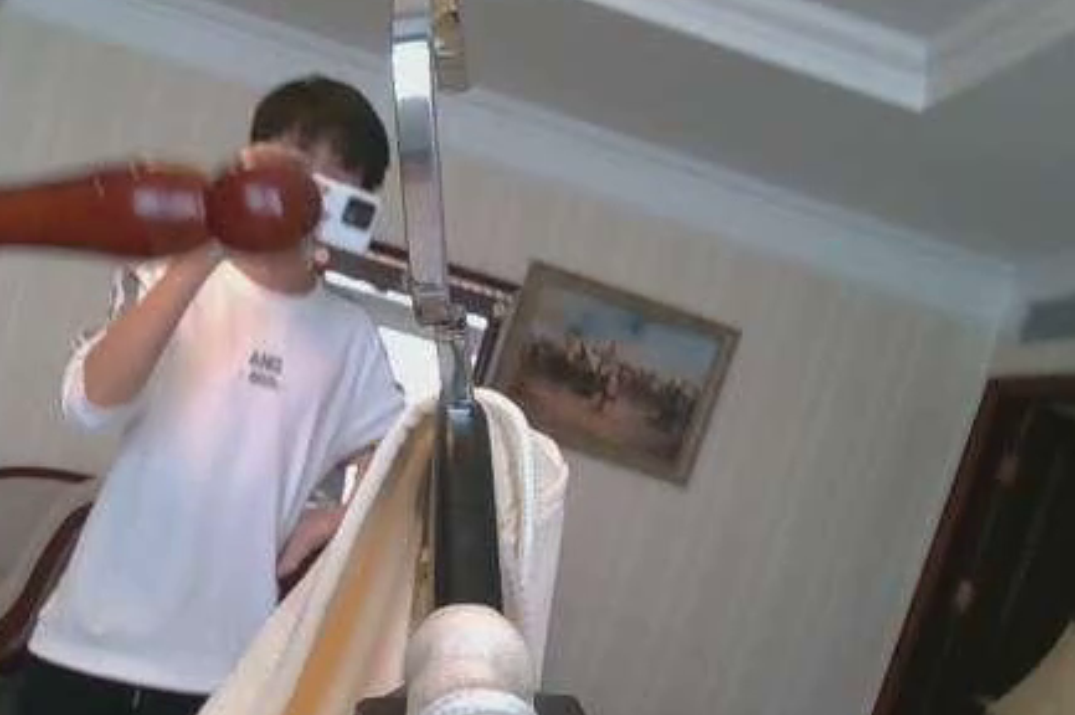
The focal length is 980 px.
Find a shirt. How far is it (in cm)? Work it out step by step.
Pixel: (269, 386)
Edges: (57, 661), (292, 296)
Span in the image = √((292 − 57)² + (661 − 296)²) = 434 px
Actual span ≈ 61.8 cm
Depth = focal length × actual span / span in the image = 980 × 61.8 / 434 = 139.5 cm
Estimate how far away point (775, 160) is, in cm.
321.8
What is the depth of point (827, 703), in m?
3.688
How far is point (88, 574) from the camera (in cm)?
136.4
